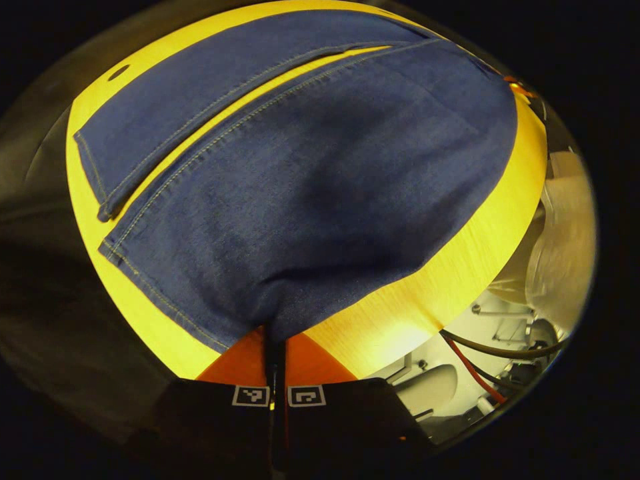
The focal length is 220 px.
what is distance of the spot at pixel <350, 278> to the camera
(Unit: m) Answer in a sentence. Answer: Its depth is about 0.122 metres.
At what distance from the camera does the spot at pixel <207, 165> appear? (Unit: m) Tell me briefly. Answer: Around 0.115 metres.
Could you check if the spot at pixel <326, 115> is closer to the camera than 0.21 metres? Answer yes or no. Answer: Yes.
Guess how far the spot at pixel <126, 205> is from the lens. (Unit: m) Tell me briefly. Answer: Approximately 0.121 metres.
